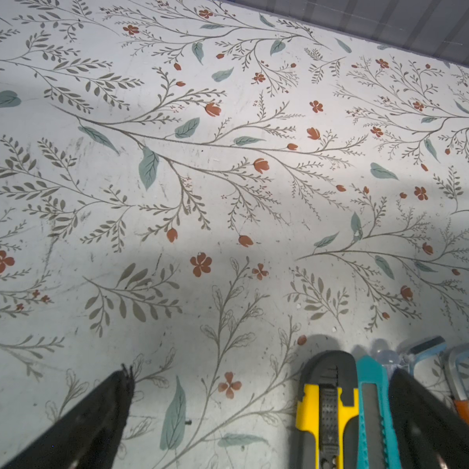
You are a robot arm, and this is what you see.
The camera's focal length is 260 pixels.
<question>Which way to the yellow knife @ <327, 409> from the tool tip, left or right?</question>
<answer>right</answer>
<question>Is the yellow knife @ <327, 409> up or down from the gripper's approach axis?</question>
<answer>down</answer>
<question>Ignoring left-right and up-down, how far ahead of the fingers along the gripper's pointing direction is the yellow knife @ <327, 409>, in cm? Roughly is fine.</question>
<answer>4</answer>
